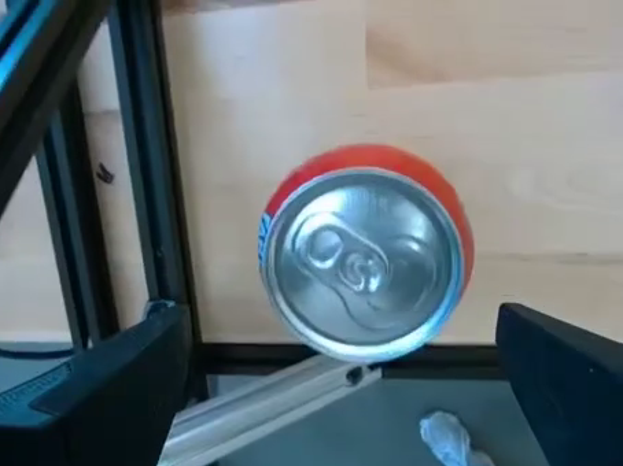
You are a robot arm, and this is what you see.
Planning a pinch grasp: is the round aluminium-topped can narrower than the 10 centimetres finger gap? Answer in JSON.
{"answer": true}
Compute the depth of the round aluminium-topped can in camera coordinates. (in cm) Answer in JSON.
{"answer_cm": 12.0}
